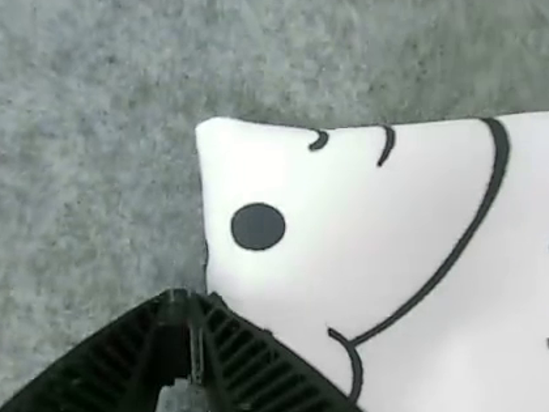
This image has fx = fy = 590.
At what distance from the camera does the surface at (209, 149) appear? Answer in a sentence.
The surface at (209, 149) sits 5.6 in from the camera.
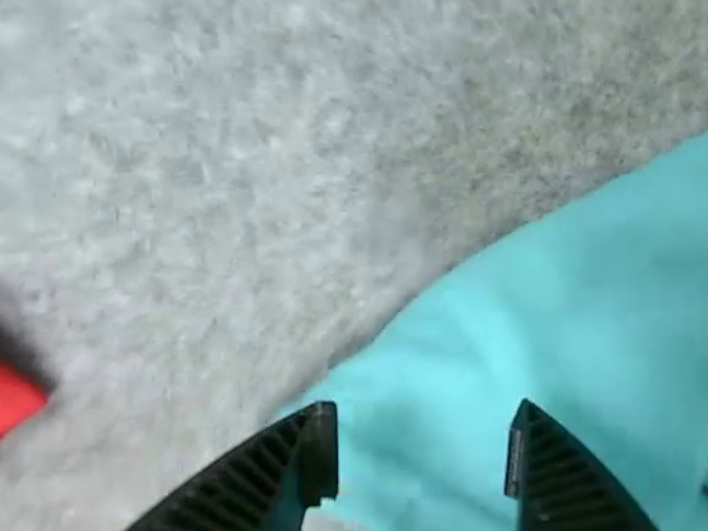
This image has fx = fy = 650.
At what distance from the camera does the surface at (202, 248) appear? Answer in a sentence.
The surface at (202, 248) sits 6.3 in from the camera.
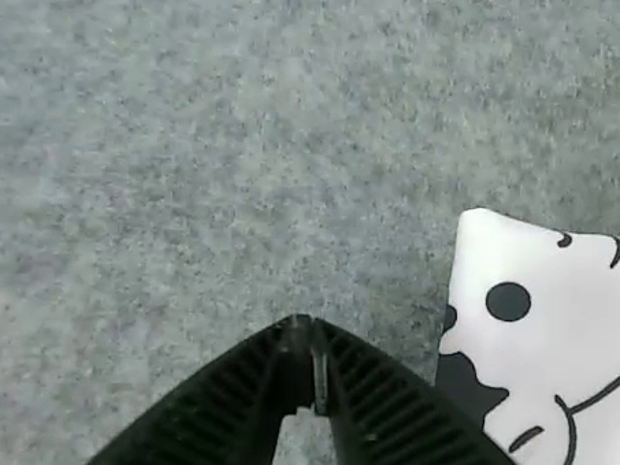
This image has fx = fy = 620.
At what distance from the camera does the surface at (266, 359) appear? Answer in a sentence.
The surface at (266, 359) sits 4.5 in from the camera.
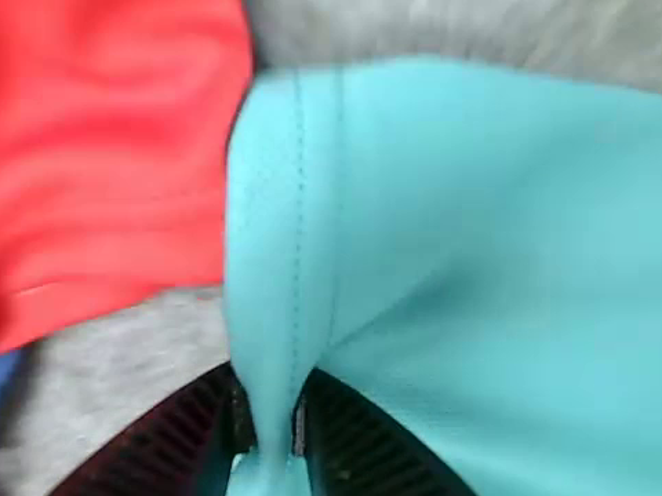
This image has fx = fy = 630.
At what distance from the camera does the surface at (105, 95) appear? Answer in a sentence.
The surface at (105, 95) sits 4.1 in from the camera.
